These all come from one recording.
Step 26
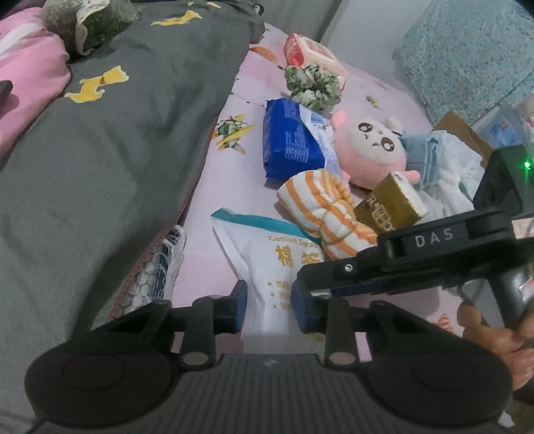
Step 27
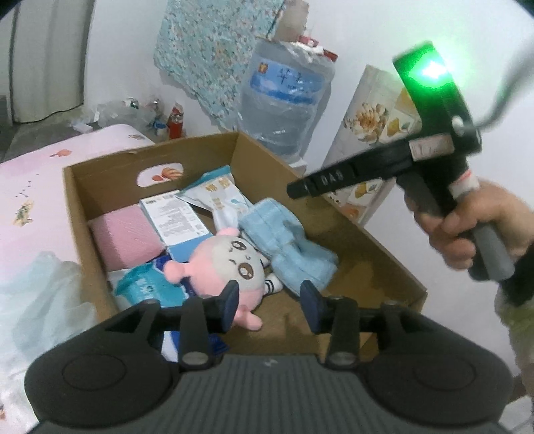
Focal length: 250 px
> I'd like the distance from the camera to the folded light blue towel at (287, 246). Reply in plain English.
Somewhere near 13.7 in.
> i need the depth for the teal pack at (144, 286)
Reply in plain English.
Close to 9.0 in.
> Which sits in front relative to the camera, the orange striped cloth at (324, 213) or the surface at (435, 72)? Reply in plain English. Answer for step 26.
The nearer one is the orange striped cloth at (324, 213).
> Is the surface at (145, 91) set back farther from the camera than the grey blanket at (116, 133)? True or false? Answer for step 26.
True
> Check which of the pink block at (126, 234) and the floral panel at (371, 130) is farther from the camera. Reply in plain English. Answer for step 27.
The floral panel, I'd say.
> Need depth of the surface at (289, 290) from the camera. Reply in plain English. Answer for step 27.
13.4 in, roughly.
